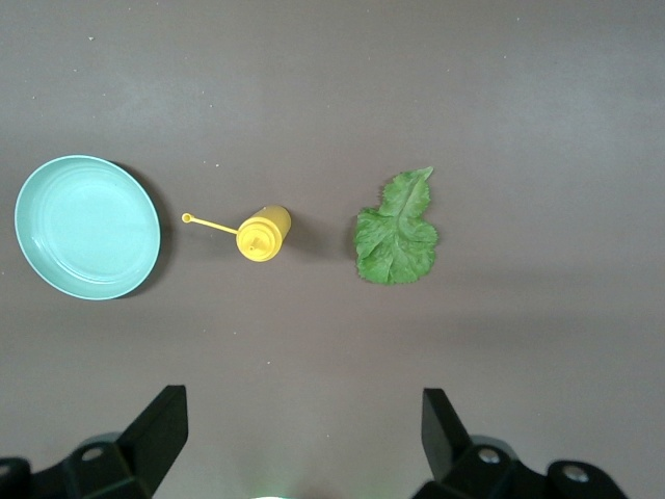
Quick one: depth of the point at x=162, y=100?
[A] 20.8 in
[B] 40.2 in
A
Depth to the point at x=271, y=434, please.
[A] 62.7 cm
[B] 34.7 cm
A
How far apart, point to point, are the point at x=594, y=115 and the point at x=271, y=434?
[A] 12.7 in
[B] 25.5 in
B
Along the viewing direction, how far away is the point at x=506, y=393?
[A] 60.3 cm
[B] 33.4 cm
A
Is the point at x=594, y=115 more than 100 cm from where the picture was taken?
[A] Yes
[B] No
B
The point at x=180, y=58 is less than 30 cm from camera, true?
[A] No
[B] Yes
A
